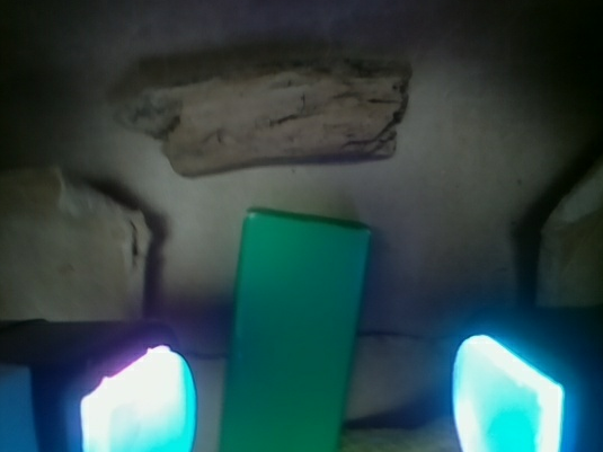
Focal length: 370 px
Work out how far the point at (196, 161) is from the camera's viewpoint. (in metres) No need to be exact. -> Its depth is about 0.09 metres.
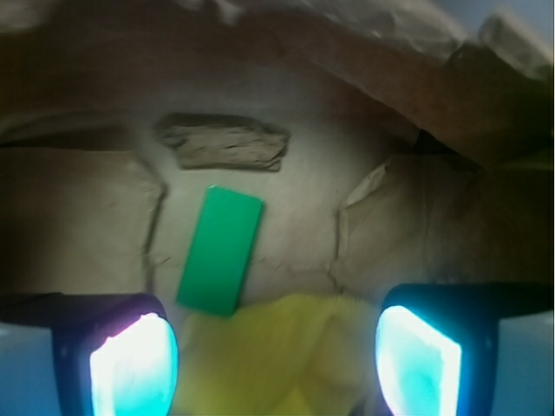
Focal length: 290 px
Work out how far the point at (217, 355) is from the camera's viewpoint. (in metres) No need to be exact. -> Its depth is about 0.12 metres.
